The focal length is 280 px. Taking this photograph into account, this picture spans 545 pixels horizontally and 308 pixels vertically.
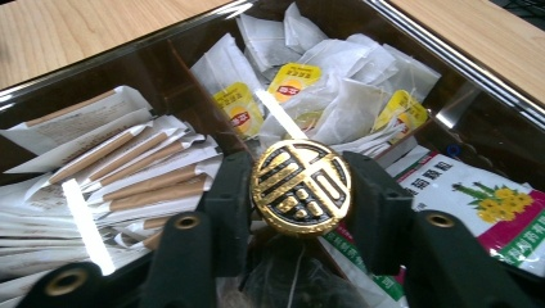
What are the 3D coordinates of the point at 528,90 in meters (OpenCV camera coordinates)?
(0.205, -0.051, 0.222)

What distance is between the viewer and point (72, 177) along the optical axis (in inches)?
5.51

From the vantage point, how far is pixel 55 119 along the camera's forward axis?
0.140m

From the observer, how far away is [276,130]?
141mm

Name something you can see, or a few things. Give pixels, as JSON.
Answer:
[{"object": "gold coin", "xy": [300, 188]}]

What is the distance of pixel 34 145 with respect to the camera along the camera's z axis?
0.467 ft

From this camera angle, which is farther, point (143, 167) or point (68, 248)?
point (143, 167)

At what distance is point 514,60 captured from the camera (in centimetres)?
23.7

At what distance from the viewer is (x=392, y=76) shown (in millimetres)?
166

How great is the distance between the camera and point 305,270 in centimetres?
10.3

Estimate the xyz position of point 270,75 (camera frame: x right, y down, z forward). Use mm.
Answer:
(-1, -48, 171)

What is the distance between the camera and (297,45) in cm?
18.0

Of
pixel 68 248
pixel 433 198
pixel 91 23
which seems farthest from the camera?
pixel 91 23

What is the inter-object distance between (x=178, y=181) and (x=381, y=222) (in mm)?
95

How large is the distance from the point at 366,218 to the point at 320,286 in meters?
0.037

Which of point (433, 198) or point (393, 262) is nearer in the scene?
point (393, 262)

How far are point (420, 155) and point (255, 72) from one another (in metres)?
0.107

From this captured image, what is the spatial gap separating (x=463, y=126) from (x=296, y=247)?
0.130 m
